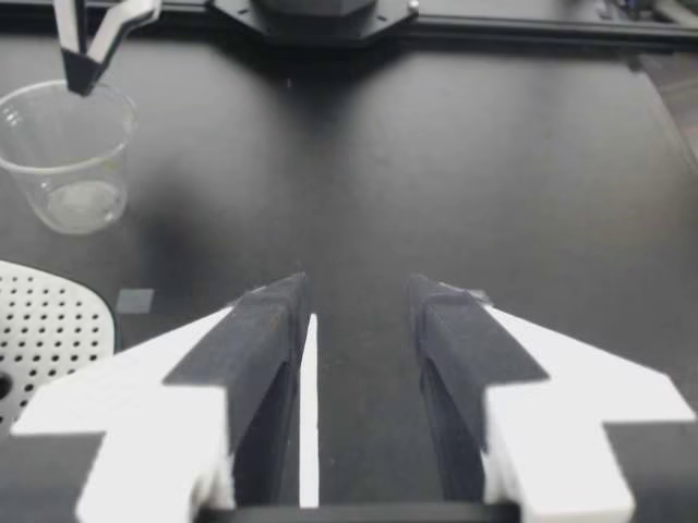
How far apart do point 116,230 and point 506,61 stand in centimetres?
37.9

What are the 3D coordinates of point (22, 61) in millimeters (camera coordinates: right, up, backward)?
(-289, 163, -577)

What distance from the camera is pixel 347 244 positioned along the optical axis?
0.472 m

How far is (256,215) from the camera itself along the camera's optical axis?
48.2cm

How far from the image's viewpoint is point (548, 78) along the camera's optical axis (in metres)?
0.626

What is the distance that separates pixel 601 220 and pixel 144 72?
15.23 inches

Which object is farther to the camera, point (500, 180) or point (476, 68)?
point (476, 68)

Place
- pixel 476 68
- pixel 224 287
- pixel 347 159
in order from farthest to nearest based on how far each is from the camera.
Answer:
pixel 476 68 → pixel 347 159 → pixel 224 287

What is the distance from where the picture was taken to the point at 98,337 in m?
0.381

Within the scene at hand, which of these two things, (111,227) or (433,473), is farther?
(111,227)

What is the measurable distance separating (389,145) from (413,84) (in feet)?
0.285

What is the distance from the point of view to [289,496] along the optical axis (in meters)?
0.352

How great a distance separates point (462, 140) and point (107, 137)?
0.267m

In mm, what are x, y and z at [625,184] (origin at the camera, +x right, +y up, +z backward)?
(197, 56, -539)

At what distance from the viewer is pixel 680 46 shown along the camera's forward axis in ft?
2.258

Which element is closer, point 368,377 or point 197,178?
point 368,377

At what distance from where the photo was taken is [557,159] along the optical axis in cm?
55.2

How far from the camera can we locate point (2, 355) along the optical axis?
14.38 inches

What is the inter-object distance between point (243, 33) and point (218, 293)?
291 mm

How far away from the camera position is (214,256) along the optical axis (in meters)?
0.455

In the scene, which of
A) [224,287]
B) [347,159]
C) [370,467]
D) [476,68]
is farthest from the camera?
[476,68]

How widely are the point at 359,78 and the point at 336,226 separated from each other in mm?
178

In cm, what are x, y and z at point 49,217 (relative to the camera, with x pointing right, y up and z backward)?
(-20.6, 2.6, -44.6)
